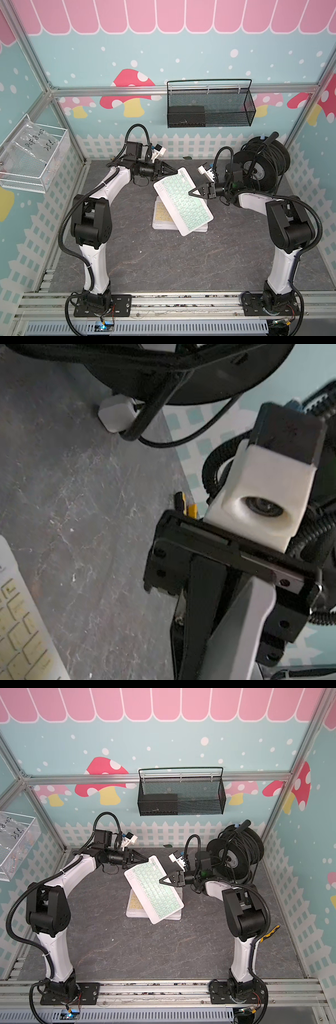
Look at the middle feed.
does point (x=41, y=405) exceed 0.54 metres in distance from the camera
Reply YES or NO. NO
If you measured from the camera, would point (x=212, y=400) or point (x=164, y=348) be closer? point (x=164, y=348)
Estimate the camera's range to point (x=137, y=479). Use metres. 0.577 metres
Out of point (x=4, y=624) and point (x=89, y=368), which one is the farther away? point (x=89, y=368)
